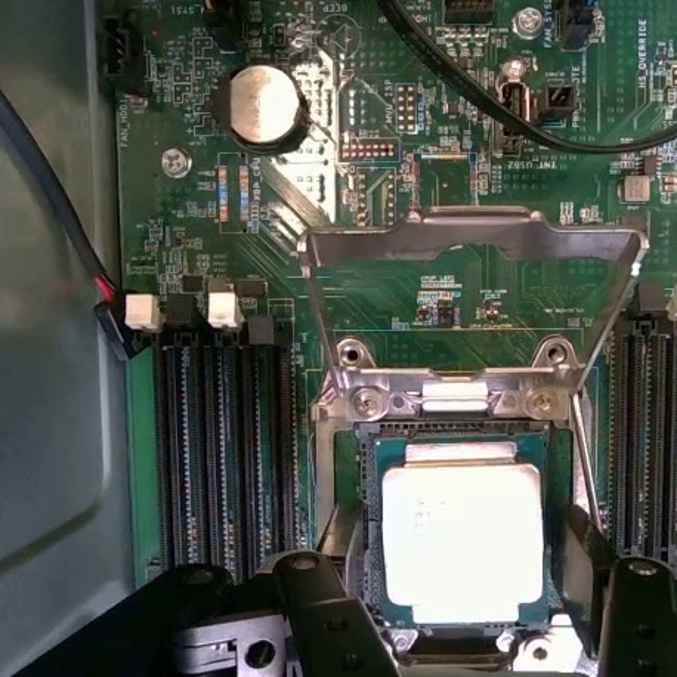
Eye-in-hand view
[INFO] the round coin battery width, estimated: 0.024 m
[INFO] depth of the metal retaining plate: 0.097 m
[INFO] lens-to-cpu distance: 0.145 m
